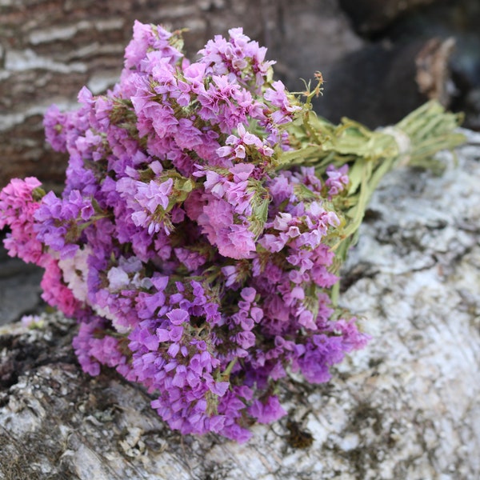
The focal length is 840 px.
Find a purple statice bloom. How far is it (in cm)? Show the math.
Position in the image: (151, 203)
Endpoints: (143, 226), (158, 182)
Size in pixels = √((158 − 143)² + (226 − 182)²) = 46 px
True size ≈ 2.7 cm
Depth = focal length × true size / size in pixels = 840 × 2.7 / 46 = 49.3 cm
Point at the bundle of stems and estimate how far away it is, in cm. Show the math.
Position in the image: (369, 157)
Endpoints: (279, 166), (462, 115)
Size in pixels = √((462 − 279)² + (166 − 115)²) = 190 px
True size ≈ 15.3 cm
Depth = focal length × true size / size in pixels = 840 × 15.3 / 190 = 67.6 cm
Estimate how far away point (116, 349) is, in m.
0.567
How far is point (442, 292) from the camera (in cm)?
70.0
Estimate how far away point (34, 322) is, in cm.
65.8
